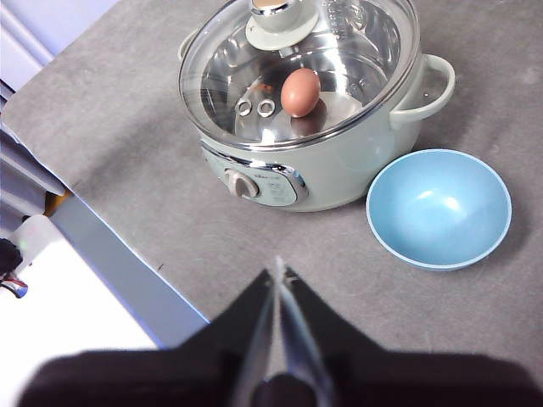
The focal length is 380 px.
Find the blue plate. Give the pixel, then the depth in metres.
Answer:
(439, 209), 0.385 metres

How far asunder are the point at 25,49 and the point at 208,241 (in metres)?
1.150

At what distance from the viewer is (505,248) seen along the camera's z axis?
0.358 m

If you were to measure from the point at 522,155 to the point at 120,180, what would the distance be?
0.497m

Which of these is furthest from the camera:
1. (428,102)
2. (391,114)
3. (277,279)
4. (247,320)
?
(428,102)

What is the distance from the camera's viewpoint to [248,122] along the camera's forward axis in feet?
1.500

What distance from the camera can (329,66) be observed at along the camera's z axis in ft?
1.522

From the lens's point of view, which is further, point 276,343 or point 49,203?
point 49,203

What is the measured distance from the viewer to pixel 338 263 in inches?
15.61

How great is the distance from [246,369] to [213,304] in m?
0.352

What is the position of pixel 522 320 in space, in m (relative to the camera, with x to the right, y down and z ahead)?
(0.208, 0.101, 0.327)

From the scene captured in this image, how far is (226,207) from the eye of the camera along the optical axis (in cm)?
47.0

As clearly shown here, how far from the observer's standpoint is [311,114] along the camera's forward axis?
1.549ft

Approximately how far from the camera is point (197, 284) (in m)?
0.431

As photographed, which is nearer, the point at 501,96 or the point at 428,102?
the point at 428,102

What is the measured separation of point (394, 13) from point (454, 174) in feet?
0.536

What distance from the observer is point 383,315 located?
36.0cm

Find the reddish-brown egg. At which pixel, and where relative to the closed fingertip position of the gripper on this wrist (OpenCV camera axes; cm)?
(300, 92), offset (2.4, -14.5, 28.1)

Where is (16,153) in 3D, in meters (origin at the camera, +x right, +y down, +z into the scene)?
(-0.959, -0.181, 1.406)
